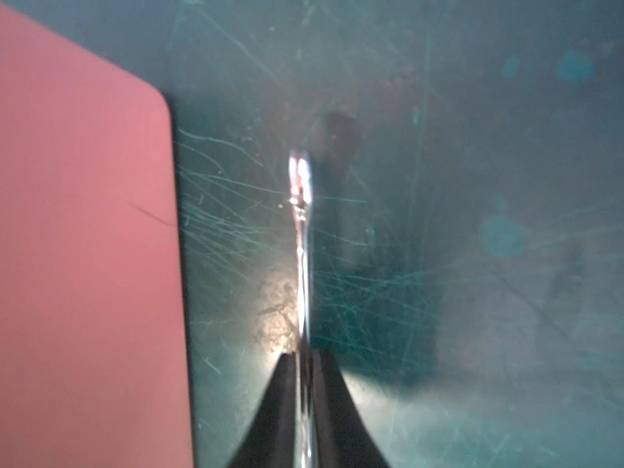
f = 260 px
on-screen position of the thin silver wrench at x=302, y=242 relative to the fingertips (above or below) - above
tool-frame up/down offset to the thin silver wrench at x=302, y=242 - up by 0.04 m
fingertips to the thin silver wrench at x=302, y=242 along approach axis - 0.02 m
